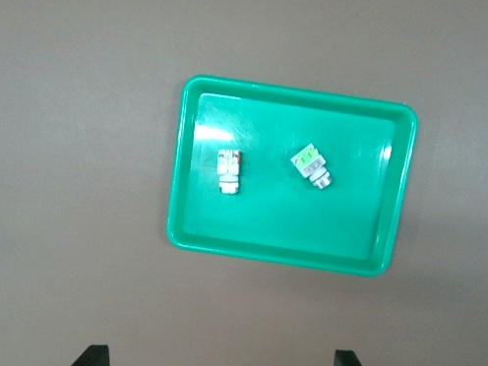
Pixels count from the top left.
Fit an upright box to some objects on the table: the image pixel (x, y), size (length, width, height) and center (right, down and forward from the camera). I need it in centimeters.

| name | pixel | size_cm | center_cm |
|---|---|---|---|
| green plastic tray | [276, 215] | [33.5, 25.1, 2.3] | [6.6, -0.6, 57.0] |

